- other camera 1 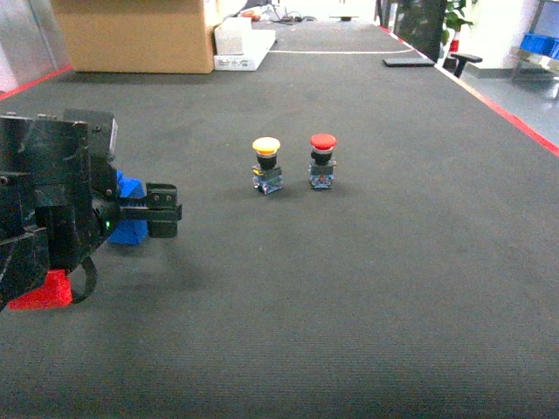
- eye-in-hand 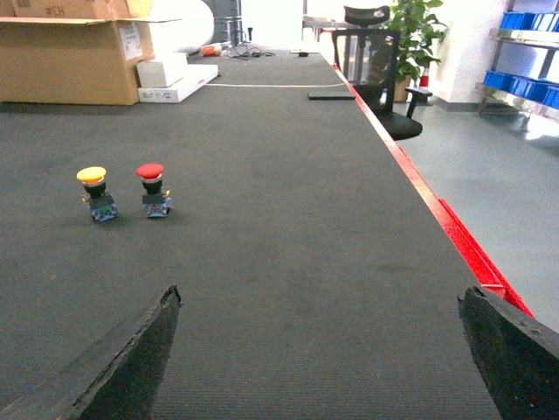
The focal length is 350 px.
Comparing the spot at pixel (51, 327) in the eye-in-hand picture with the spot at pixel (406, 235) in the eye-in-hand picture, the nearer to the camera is the spot at pixel (51, 327) in the eye-in-hand picture.
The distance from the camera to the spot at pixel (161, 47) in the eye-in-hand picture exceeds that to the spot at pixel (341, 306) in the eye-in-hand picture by 98 centimeters.
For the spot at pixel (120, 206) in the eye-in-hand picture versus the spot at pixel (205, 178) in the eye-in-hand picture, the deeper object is the spot at pixel (205, 178) in the eye-in-hand picture.
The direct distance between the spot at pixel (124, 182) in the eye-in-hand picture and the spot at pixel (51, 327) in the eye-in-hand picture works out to 35 centimeters.
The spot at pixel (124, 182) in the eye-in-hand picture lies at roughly 65 centimeters from the camera.
